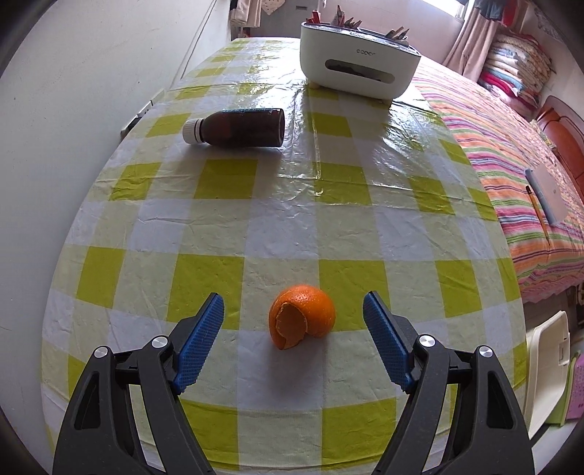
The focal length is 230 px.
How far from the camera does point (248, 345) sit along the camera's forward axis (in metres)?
0.14

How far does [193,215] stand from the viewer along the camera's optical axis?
185 mm

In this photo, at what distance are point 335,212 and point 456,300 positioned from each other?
14.3cm

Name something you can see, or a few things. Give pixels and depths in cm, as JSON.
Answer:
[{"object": "checked tablecloth", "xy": [226, 194], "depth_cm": 19.8}, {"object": "orange peel", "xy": [302, 316], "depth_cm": 12.3}]

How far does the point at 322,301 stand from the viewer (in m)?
0.13

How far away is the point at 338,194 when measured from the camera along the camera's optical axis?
0.682ft

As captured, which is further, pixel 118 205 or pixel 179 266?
pixel 118 205

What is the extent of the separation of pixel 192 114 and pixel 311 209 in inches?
9.24

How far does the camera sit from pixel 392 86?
281 millimetres

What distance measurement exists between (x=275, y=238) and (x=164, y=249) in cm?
9.5

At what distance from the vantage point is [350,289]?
0.16 metres

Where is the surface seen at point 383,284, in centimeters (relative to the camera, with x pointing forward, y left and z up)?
(16.7, -7.2, -3.6)

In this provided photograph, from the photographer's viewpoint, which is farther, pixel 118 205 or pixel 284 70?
pixel 284 70

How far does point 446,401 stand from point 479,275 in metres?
0.13

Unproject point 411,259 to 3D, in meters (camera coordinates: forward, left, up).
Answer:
(0.180, -0.105, -0.017)

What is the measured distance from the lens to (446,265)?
0.590ft

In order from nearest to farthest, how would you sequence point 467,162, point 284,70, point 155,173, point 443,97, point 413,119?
point 155,173
point 467,162
point 413,119
point 284,70
point 443,97

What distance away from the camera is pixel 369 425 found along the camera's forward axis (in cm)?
11.2
